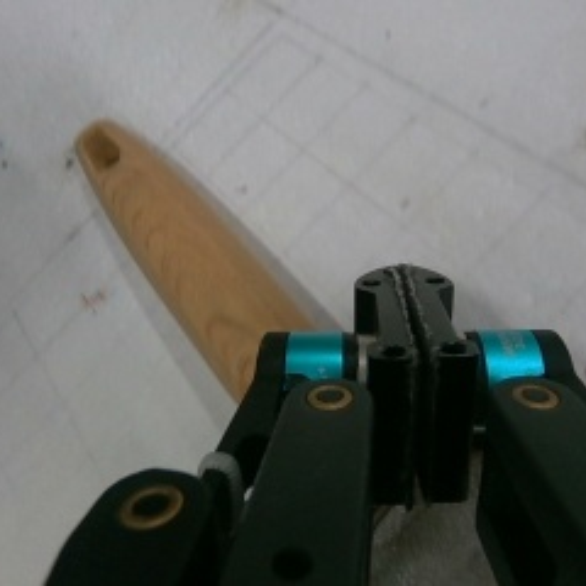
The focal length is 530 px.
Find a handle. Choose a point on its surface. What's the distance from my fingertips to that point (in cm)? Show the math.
Where the fingertips would meet: pixel (385, 323), depth: about 11.2 cm
Handle: pixel (181, 260), depth: about 11.7 cm
Forward = object depth - fingertip depth = 11.7 - 11.2 = 0.5 cm
Right of the fingertips: about -4.4 cm
Down from the fingertips: about -1.4 cm
Distance = sqrt(forward^2 + right^2 + down^2) = sqrt(0.5^2 + (-4.4)^2 + (-1.4)^2) = 4.6 cm
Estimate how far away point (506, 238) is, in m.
0.115
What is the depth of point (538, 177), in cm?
11.7
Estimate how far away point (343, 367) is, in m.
0.081
